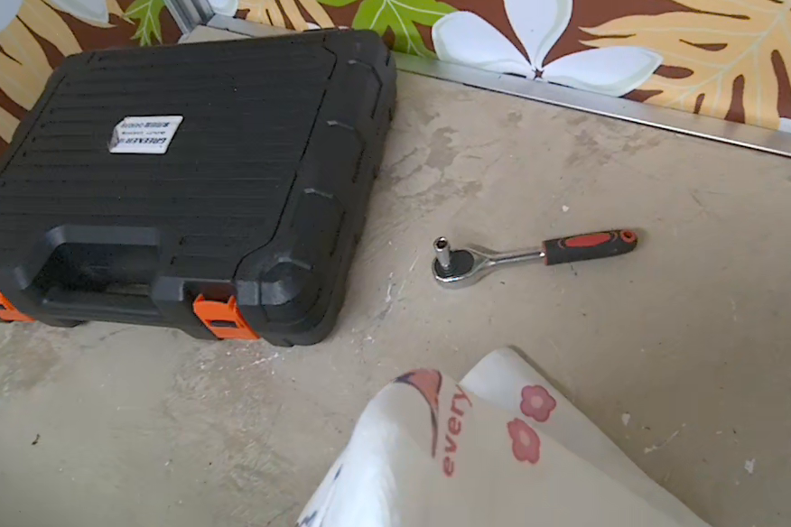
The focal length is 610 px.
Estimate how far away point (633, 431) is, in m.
0.384
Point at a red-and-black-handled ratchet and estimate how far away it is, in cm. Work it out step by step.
Pixel: (460, 263)
Opposite edges: (432, 263), (623, 254)
Span in pixels = √((623 - 432)² + (263 - 254)²) = 191 px
Real span ≈ 14.0 cm
Distance from the camera = focal length · real span / span in pixels = 610 · 14.0 / 191 = 44.7 cm
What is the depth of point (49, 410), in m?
0.504
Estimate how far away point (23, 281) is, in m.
0.485
